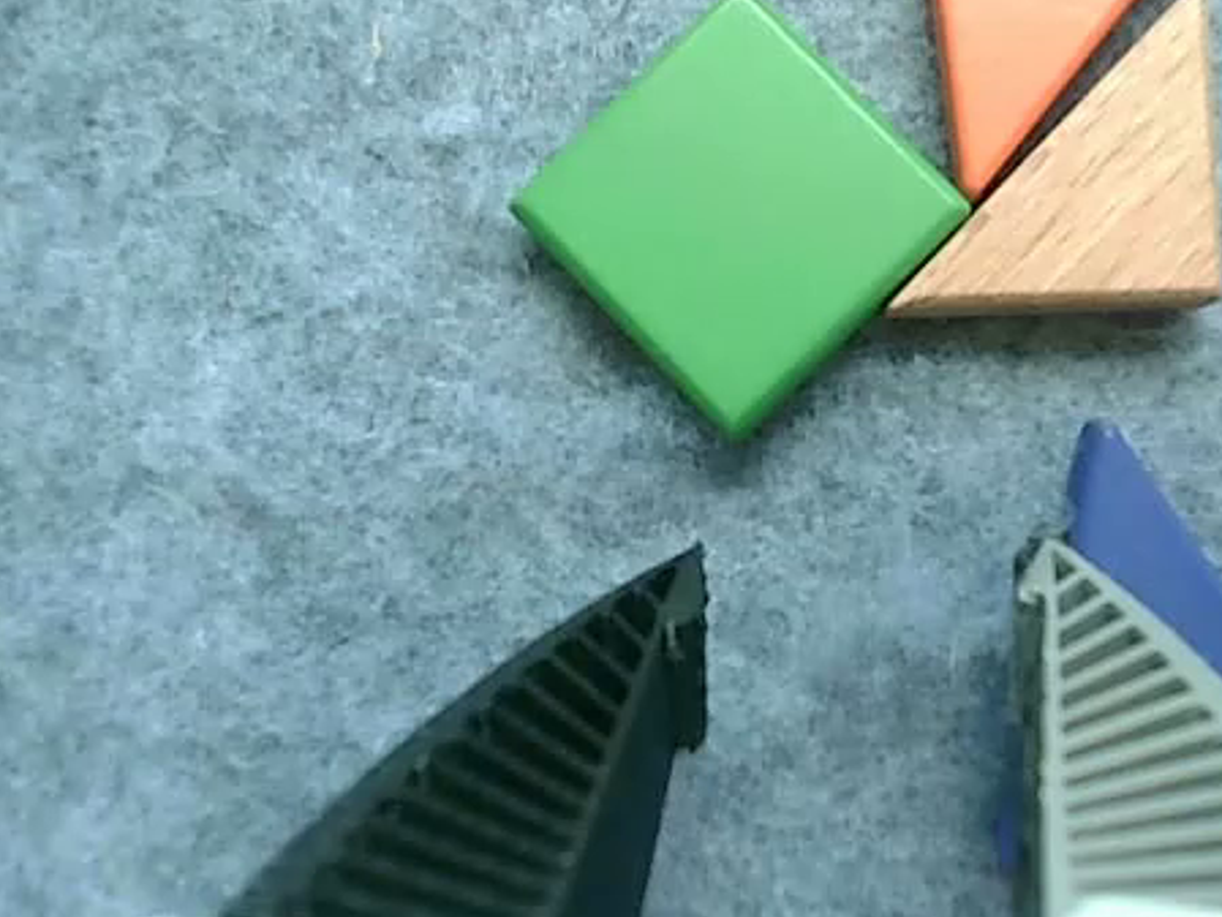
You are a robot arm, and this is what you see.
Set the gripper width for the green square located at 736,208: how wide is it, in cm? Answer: About 3.5 centimeters.
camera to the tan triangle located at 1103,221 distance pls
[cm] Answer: About 12.7 centimeters.
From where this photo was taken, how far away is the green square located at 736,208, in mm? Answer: About 128 millimeters.
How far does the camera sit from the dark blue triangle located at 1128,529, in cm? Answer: About 12.4 centimeters.
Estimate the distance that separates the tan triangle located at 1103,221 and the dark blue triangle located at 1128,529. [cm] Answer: About 3.2 centimeters.
